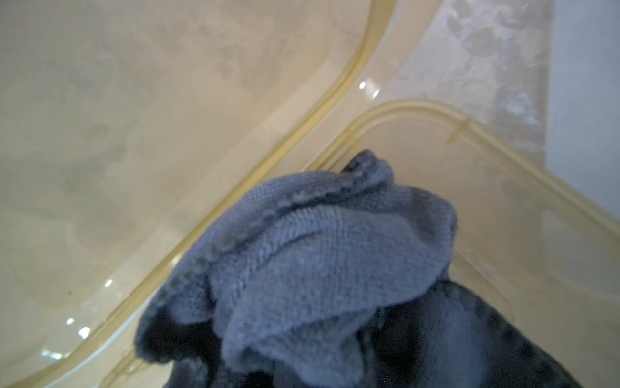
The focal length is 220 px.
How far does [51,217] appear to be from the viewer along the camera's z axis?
0.161m

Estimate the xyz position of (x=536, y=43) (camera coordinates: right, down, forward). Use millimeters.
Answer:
(142, -85, 133)

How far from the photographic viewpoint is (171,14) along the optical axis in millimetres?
173

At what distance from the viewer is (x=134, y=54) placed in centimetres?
17.3

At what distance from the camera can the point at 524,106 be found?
0.427ft

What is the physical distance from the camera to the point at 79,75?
0.177 metres

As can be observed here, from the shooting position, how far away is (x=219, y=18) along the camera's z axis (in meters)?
0.165

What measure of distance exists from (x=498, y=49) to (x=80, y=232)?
0.305 metres

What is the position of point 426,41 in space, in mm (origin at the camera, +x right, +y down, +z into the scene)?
(79, -92, 144)

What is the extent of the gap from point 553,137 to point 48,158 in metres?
0.347

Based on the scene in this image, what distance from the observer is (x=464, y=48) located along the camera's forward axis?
0.458 ft

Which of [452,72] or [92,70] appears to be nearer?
[452,72]

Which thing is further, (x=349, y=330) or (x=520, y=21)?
(x=520, y=21)

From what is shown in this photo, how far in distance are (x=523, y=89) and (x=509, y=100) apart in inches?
0.41

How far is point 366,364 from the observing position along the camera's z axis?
5.6 centimetres

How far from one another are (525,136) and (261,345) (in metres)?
0.172

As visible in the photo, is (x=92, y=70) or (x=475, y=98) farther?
(x=92, y=70)
